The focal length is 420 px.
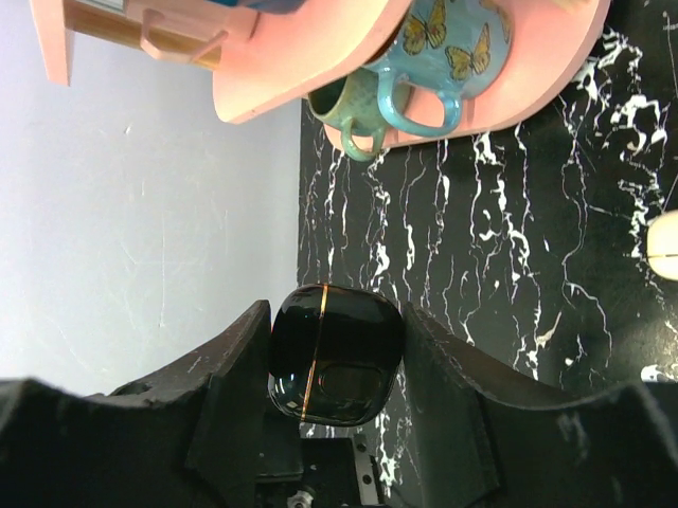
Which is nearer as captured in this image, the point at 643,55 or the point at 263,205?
the point at 643,55

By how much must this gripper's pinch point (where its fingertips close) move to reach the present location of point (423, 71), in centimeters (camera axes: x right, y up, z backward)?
(6.6, 16.9, -18.0)

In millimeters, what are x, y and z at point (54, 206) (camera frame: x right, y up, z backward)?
(-406, 73, -577)

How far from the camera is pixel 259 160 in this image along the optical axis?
2.439 feet

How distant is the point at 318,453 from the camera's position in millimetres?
264

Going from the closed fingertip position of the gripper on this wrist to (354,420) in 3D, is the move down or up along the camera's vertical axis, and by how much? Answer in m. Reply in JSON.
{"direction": "down", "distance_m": 0.036}

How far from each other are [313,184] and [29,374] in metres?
0.489

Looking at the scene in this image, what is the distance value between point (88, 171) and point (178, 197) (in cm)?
12.9

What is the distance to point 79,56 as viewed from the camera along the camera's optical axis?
598 mm

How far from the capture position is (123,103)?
627mm

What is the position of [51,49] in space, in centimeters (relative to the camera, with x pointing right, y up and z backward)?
(-21.1, 15.2, -29.7)

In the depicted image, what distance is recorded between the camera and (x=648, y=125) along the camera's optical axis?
0.944 feet

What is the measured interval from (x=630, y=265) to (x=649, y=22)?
0.172 metres

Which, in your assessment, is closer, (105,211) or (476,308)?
(476,308)

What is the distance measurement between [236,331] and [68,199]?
1.967 feet

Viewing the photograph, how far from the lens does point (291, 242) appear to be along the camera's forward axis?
0.745m

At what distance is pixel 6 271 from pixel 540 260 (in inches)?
25.45

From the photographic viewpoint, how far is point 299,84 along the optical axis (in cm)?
31.9

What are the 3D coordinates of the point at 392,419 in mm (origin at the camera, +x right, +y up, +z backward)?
(10, -32, -83)

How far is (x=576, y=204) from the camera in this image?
327 millimetres

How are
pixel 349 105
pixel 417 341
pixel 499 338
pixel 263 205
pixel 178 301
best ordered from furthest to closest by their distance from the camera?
pixel 263 205, pixel 178 301, pixel 349 105, pixel 499 338, pixel 417 341

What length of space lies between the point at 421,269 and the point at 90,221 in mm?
479

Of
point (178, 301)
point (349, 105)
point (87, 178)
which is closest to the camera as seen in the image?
point (349, 105)

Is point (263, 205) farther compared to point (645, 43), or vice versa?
point (263, 205)

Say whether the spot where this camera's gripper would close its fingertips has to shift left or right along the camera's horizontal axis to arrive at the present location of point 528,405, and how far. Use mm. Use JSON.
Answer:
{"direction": "right", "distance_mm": 16}

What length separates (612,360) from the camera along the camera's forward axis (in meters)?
0.299

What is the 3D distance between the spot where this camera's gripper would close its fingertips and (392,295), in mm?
368
